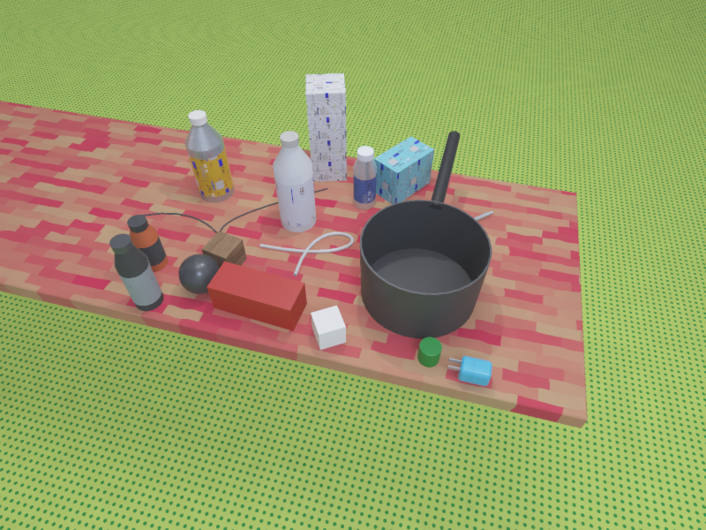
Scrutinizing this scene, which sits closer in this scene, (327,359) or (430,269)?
(327,359)

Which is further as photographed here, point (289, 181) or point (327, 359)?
point (289, 181)

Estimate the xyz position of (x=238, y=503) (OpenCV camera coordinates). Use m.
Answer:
(-0.277, 0.579, 1.213)

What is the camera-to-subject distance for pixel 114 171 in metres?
1.062

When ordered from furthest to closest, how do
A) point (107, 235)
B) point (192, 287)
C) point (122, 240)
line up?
point (107, 235)
point (192, 287)
point (122, 240)

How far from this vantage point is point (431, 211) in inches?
33.05

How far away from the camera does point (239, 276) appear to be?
2.614 feet

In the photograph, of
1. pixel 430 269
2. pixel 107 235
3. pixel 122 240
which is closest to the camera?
pixel 122 240

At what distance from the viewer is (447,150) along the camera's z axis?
884 millimetres

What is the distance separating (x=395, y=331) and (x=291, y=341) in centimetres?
16.4

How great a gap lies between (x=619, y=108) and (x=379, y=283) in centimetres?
220.5

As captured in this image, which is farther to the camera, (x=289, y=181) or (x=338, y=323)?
(x=289, y=181)

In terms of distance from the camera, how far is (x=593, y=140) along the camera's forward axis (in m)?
2.213

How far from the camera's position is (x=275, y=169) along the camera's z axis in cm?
85.2

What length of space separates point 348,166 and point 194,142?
0.324m

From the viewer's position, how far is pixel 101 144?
1.128 metres

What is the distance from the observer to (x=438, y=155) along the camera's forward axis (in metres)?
2.137

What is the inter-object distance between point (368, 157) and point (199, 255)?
1.115ft

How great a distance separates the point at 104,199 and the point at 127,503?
743mm

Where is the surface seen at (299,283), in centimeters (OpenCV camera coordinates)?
(-8.4, 3.0, 78.7)

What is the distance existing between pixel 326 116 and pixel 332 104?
0.086ft

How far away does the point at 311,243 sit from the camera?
91.3cm

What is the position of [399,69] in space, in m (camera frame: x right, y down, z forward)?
(0.244, -1.030, 2.637)
